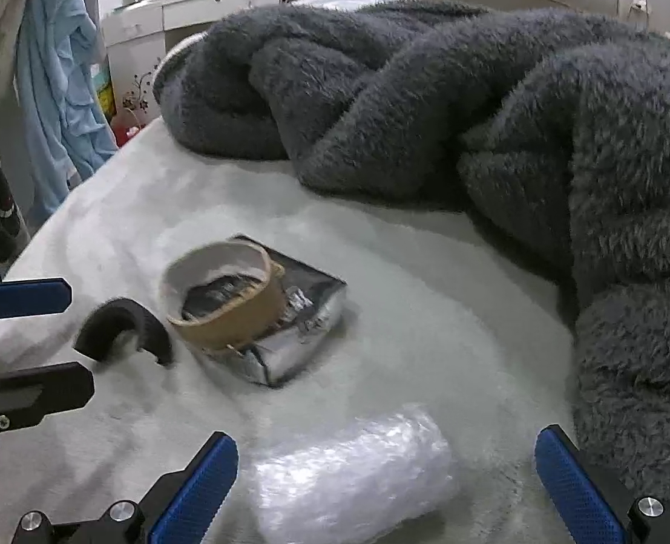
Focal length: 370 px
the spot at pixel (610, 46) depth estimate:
4.1in
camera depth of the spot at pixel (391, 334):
6.4in
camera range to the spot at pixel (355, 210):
9.7in
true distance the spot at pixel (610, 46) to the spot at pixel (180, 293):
8.6in
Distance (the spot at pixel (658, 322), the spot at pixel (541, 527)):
3.4in
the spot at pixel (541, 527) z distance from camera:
3.8in
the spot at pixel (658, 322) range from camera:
3.6in
